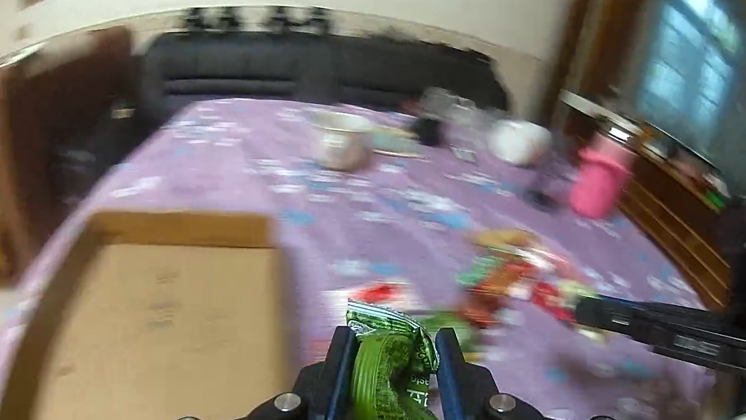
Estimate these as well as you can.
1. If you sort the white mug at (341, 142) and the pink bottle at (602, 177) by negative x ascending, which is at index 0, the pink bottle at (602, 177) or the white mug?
the pink bottle
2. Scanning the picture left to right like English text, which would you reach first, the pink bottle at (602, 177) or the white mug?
the white mug
